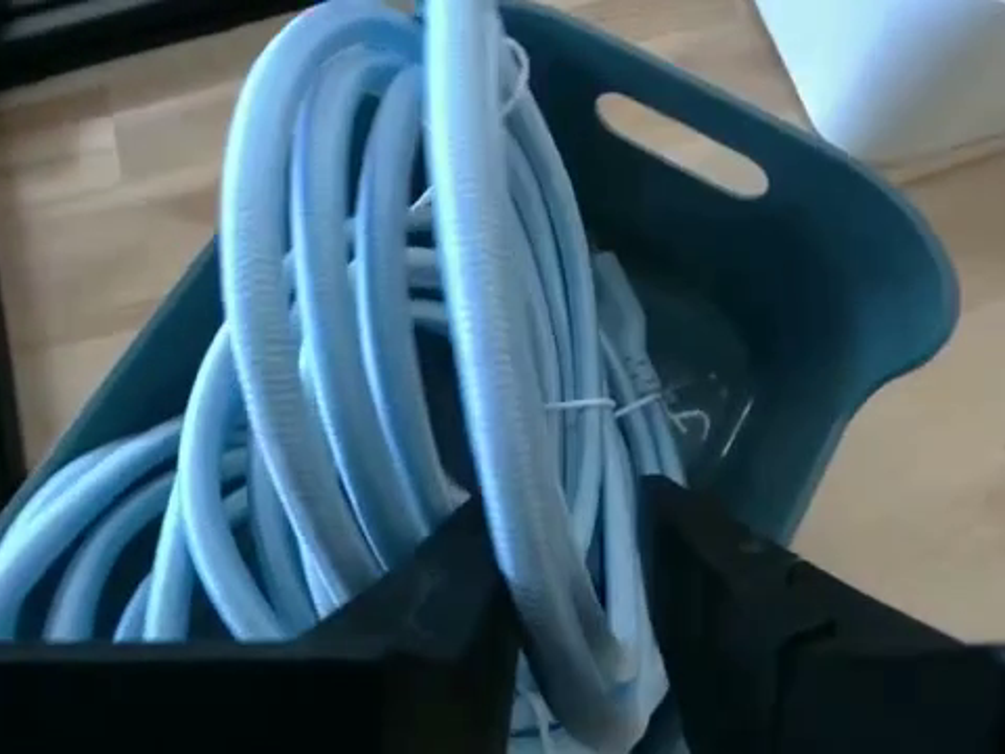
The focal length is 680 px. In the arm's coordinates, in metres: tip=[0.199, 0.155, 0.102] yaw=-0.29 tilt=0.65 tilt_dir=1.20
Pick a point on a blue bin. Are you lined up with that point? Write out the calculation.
Blue bin: at (796, 281)
Where the gripper would land if it went straight down: (532, 551)
Offset right in the image ≈ 0.066 m
Offset up in the image ≈ 0.066 m
Image right, in the arm's axes = (cos(yaw), sin(yaw)) = (cos(-0.29), sin(-0.29)) = (0.958, -0.286)
Image up, in the arm's axes = (-sin(yaw), cos(yaw)) = (0.286, 0.958)
Move = offset right · image right + offset up · image up = 0.066 · (0.958, -0.286) + 0.066 · (0.286, 0.958) = (0.082, 0.044) m
Target = tip + move = (0.199, 0.155) + (0.082, 0.044) = (0.281, 0.199) m
Distance to move = √(0.082² + 0.044²) = 0.093 m
Lined up (within 0.02 m)? 0.093 ≥ 0.02, so no
